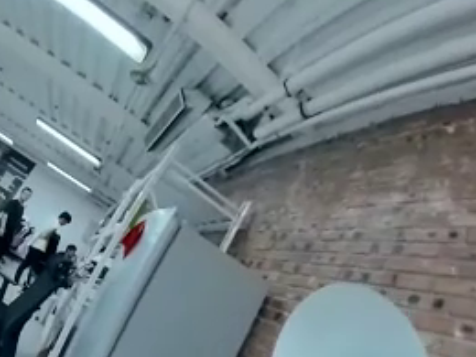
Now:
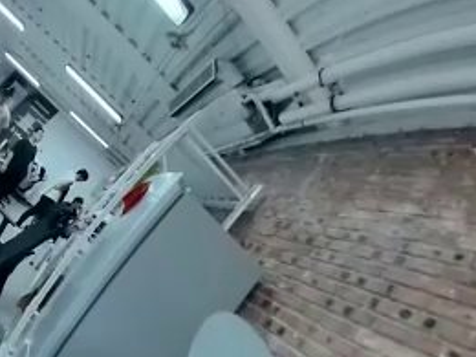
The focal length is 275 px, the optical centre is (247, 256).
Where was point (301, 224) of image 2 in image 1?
[295, 232]
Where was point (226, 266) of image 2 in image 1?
[232, 287]
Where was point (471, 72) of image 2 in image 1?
[428, 55]
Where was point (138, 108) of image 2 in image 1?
[114, 149]
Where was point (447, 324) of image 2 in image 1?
[455, 301]
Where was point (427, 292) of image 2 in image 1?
[429, 274]
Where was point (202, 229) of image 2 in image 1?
[203, 256]
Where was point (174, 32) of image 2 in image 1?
[137, 69]
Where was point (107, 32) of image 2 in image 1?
[70, 80]
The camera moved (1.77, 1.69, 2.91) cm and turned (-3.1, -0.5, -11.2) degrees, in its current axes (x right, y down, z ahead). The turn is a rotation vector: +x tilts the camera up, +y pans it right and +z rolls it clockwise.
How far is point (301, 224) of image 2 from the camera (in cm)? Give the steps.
Same point in image 1: (295, 232)
Lens distortion: small
Corrected for the turn = (295, 232) rotated by (3.1, 0.5, 11.2) degrees = (303, 227)
Parallax in y = 227 - 224 = 3 px, too small to triangulate
Depth ≈ 136.7 cm
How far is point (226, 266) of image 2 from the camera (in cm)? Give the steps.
Same point in image 1: (232, 287)
Lens distortion: small
Corrected for the turn = (232, 287) rotated by (3.1, 0.5, 11.2) degrees = (230, 269)
Parallax in x = 230 - 226 = 4 px, too small to triangulate
Depth ≈ 108.1 cm
